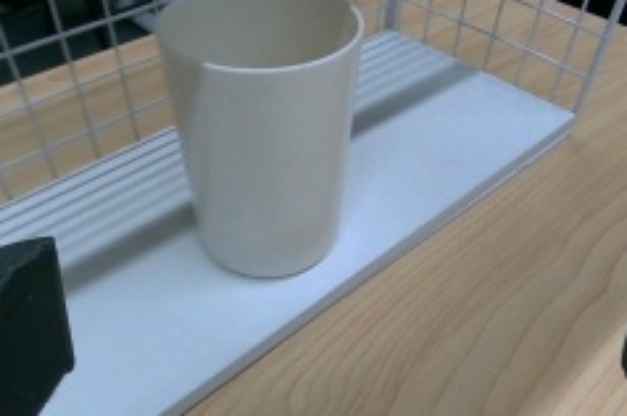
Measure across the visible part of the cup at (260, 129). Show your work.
Real size: about 6.2 cm
Edges: (177, 129), (349, 129)
Size in pixels = 349 - 177 = 172 px
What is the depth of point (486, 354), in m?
0.250
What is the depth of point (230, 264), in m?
0.248
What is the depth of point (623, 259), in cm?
29.2
